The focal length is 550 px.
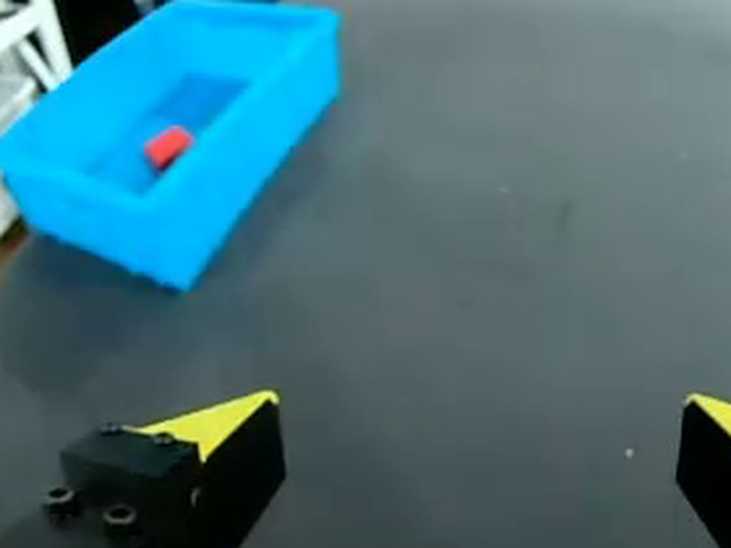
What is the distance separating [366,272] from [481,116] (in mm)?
177

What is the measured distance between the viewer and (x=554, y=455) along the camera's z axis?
0.744 feet

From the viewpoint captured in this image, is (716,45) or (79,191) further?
(716,45)

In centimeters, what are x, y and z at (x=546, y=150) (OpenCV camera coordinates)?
(12.8, -8.8, 37.0)

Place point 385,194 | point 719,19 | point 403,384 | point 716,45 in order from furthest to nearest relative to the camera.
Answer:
point 719,19, point 716,45, point 385,194, point 403,384

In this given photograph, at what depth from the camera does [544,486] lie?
218mm

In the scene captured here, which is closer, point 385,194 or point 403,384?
point 403,384

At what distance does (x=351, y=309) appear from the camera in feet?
0.958

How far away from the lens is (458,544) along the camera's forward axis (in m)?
0.206

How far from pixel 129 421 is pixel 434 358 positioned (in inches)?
6.22

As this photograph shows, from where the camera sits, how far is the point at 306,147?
38.9 cm

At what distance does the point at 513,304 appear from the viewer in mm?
285

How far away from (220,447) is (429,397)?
0.174 metres

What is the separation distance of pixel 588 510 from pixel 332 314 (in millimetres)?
159

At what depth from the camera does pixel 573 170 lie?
353mm

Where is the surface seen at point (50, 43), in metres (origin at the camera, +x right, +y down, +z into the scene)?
(-0.896, -0.574, 1.238)

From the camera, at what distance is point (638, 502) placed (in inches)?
8.10

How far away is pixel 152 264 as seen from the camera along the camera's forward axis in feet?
0.963

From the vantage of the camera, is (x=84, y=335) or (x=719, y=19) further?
(x=719, y=19)

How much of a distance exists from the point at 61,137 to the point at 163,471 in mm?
362

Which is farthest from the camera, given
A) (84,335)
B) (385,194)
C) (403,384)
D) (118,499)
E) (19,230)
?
(19,230)

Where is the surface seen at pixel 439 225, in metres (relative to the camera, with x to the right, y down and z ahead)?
(0.045, -0.029, 0.328)

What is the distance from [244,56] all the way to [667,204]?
1.150ft
